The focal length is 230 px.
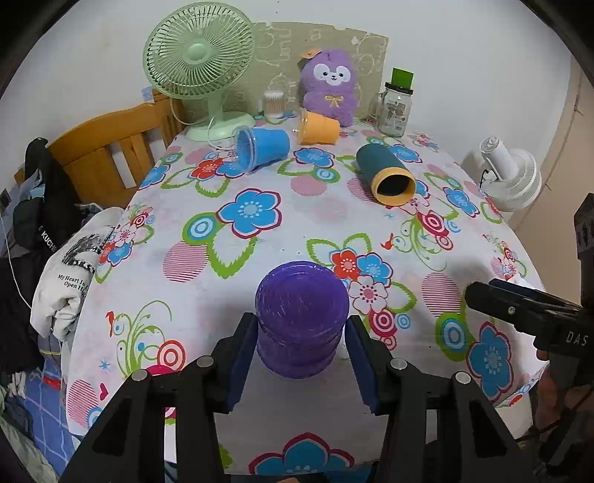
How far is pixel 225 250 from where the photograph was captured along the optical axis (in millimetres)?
247

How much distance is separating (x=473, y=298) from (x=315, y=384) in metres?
0.137

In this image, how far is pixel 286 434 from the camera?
0.139 m

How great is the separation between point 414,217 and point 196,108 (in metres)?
0.619

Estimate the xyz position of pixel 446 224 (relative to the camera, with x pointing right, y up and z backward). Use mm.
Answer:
(225, 53, -293)

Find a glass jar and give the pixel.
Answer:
(395, 108)

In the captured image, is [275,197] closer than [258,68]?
Yes

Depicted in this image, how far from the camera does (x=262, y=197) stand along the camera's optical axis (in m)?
0.306

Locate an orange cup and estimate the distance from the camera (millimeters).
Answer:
(317, 128), 379 millimeters

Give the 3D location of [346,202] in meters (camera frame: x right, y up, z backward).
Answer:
(0.066, 0.079, -0.306)

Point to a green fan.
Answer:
(199, 63)

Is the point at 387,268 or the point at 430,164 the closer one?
the point at 387,268

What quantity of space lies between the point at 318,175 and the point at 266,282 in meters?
0.267

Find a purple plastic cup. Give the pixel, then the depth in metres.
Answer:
(302, 316), 0.118 metres

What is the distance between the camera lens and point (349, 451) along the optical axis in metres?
0.129

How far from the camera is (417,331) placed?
0.195 meters

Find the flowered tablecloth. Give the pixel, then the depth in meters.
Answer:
(260, 230), 0.267 meters

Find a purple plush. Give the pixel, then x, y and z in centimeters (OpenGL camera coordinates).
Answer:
[329,87], at (7.1, 40.8, -42.9)

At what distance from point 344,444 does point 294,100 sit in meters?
0.712

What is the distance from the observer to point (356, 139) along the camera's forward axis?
45.8cm

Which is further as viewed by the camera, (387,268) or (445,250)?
(445,250)

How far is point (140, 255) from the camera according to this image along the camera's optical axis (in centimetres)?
23.8

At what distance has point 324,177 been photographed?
342 mm
